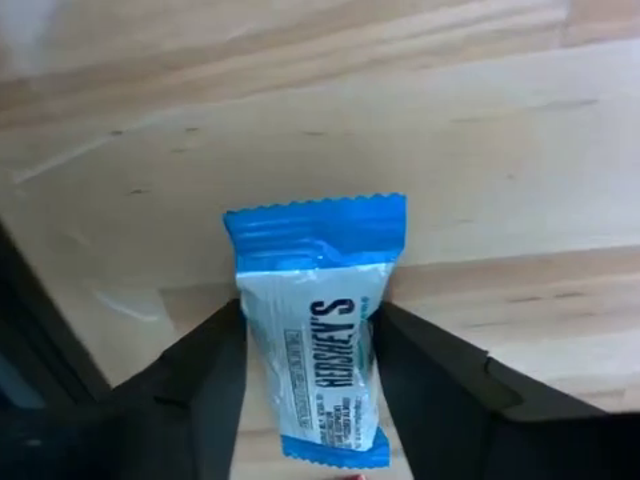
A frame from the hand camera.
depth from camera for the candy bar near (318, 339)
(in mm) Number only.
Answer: 97
